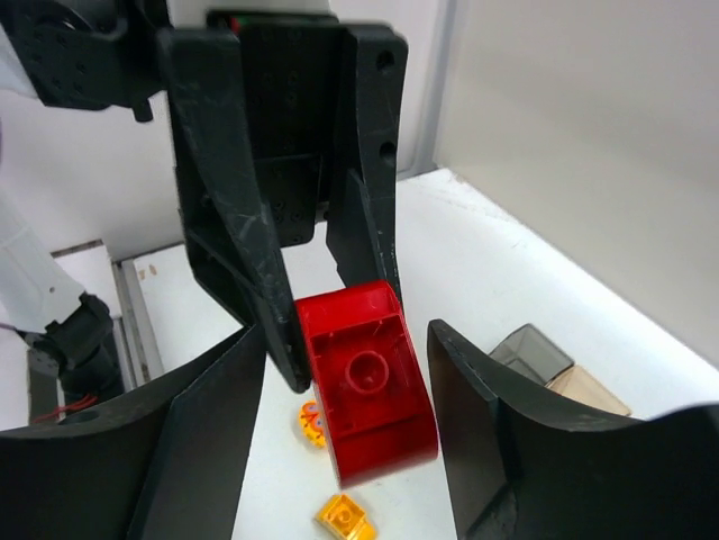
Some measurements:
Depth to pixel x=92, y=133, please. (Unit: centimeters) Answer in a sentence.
Seen from the camera, pixel x=92, y=133 lies at a depth of 70.0 cm.

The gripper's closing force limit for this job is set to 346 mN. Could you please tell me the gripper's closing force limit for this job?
The closing force limit is 346 mN.

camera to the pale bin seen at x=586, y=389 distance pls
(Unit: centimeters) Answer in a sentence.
The pale bin seen at x=586, y=389 sits 54.8 cm from the camera.

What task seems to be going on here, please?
Robot grippers seem to be handling or passing a red toy brick above a white surface.

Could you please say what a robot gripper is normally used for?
Grasping and moving objects.

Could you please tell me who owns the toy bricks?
Can't tell from the photo.

